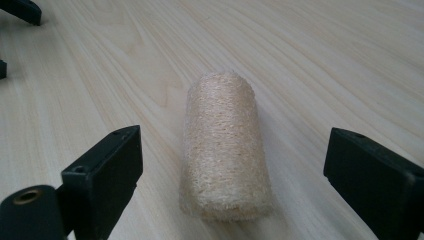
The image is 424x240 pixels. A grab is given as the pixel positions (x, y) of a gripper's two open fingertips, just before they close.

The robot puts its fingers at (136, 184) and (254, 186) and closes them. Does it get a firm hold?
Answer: No

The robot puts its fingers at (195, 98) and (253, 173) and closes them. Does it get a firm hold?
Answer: No

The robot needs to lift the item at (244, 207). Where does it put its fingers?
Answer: [[168, 151], [275, 149]]

